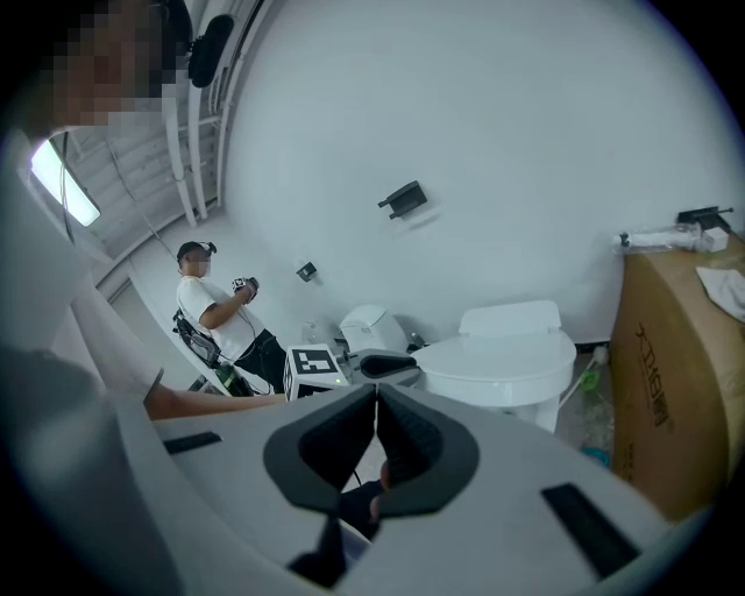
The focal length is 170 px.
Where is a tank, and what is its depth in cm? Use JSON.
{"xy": [368, 327], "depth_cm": 100.5}
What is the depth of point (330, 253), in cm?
125.7
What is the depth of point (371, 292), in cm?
129.1
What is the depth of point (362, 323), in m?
1.036
